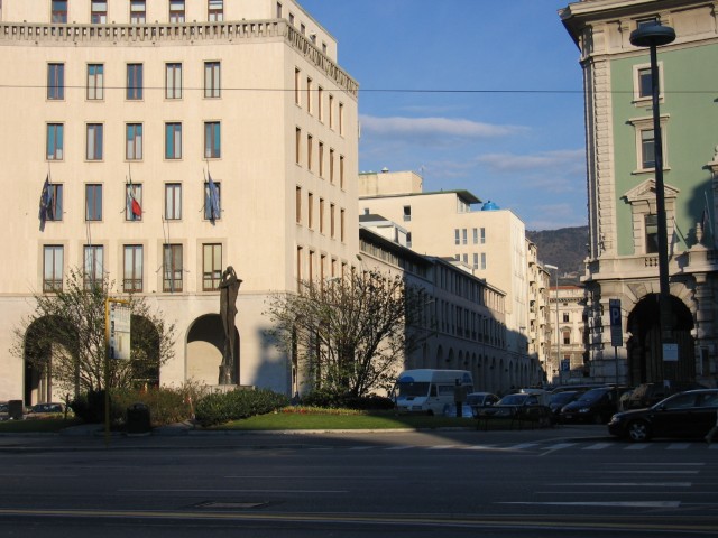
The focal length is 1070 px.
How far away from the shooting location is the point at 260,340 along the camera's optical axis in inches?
2265

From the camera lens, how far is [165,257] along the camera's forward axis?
5900cm

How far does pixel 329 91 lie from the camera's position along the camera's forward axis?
2660 inches

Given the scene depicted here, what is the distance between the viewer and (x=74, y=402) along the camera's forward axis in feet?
136

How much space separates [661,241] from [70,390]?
33653 mm

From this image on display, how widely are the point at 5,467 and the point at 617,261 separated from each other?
36.3m

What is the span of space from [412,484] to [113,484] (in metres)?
4.94

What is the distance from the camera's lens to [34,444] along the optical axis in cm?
3441

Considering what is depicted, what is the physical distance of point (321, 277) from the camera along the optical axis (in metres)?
59.3

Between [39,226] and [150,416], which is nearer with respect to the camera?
[150,416]

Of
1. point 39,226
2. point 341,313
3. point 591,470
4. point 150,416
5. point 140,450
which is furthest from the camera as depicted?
point 39,226

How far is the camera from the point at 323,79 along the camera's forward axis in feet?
218

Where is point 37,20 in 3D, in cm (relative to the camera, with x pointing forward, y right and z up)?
(6088, -1837, 1420)

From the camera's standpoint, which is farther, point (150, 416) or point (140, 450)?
point (150, 416)

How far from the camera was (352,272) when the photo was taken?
5131 cm

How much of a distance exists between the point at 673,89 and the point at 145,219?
2879 centimetres

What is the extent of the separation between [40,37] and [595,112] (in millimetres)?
30673

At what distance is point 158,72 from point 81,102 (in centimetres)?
462

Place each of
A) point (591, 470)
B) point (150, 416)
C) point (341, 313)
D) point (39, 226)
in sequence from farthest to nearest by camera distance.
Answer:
point (39, 226), point (341, 313), point (150, 416), point (591, 470)

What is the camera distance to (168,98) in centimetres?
5981

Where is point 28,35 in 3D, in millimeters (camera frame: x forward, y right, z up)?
(59438, -18439, 13054)

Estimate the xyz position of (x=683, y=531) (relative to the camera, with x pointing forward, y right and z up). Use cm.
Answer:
(1103, 336, -272)
